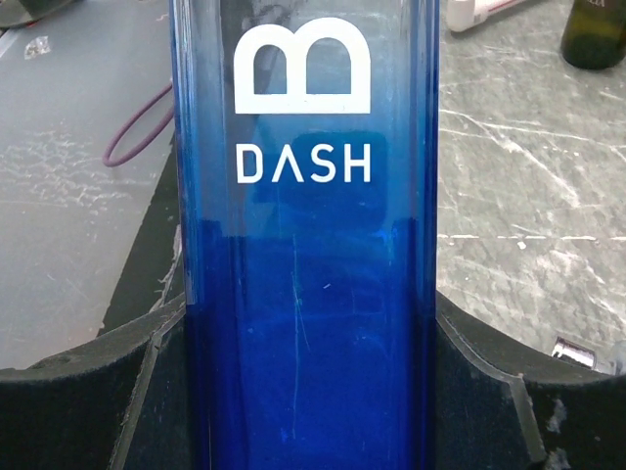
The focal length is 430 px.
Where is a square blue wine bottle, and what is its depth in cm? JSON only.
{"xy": [307, 73], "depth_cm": 9.1}
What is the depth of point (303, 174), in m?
0.093
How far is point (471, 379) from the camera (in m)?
0.073
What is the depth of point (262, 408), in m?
0.099
